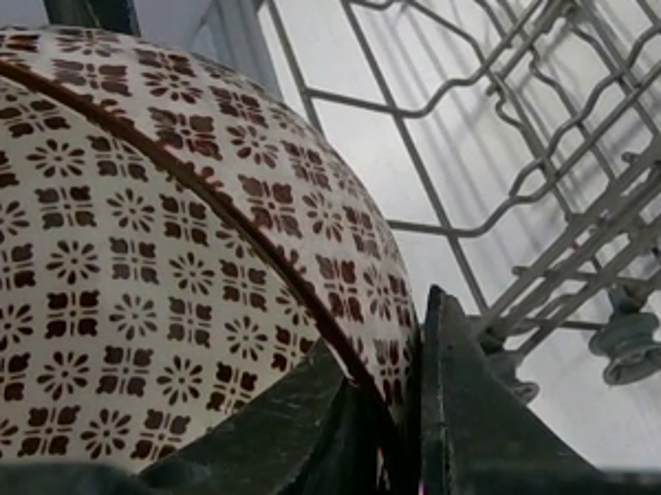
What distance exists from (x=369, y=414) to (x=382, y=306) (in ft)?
0.055

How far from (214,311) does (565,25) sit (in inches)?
11.79

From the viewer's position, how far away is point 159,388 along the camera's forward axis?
0.176m

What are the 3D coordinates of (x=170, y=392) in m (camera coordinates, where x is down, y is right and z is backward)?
(0.028, -0.031, -0.176)

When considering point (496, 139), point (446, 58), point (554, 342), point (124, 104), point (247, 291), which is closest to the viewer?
point (124, 104)

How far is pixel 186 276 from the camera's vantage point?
17.1cm

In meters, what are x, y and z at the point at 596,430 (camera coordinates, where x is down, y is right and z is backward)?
(0.083, 0.120, -0.384)

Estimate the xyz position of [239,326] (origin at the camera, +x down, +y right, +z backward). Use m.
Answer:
(0.015, -0.017, -0.171)

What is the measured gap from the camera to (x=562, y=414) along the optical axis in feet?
1.317

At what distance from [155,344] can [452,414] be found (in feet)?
0.317

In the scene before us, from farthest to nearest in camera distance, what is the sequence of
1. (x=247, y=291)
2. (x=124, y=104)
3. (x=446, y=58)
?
(x=446, y=58)
(x=247, y=291)
(x=124, y=104)

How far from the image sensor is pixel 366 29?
559 millimetres

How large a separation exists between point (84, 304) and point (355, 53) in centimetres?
42.2

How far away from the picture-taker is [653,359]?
32.1 centimetres

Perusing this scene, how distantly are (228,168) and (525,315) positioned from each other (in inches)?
8.75

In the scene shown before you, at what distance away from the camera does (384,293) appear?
115mm

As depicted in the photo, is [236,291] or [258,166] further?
[236,291]

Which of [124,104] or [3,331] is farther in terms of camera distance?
[3,331]

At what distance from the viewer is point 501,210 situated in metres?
0.438

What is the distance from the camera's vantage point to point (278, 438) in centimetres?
8.6

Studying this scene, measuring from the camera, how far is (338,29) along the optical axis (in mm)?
589

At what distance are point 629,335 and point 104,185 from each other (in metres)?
0.220

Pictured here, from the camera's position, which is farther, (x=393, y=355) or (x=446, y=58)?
(x=446, y=58)
